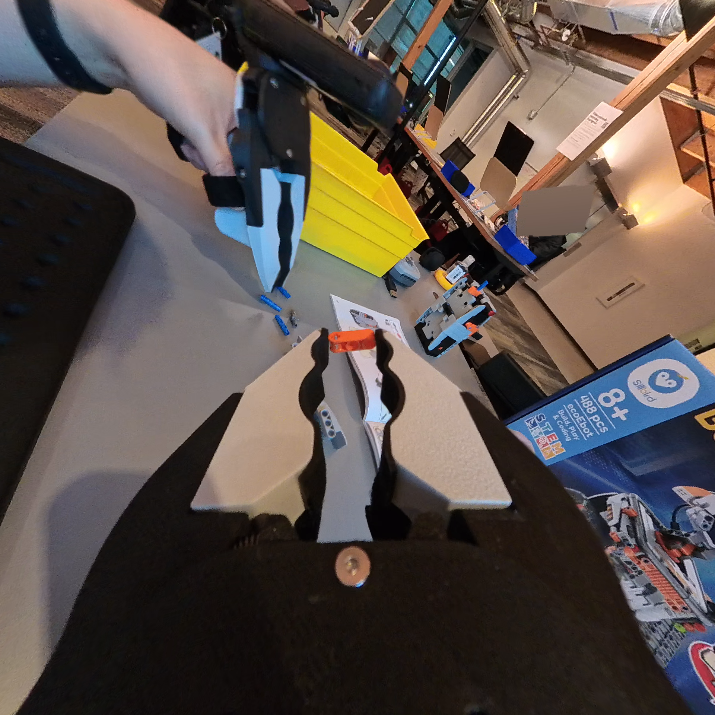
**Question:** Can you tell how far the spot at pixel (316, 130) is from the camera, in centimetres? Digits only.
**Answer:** 48.7

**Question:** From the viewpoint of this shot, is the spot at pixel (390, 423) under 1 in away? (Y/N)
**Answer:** N.

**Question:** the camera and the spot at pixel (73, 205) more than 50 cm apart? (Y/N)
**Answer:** N.

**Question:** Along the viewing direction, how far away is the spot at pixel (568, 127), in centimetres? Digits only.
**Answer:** 499.4

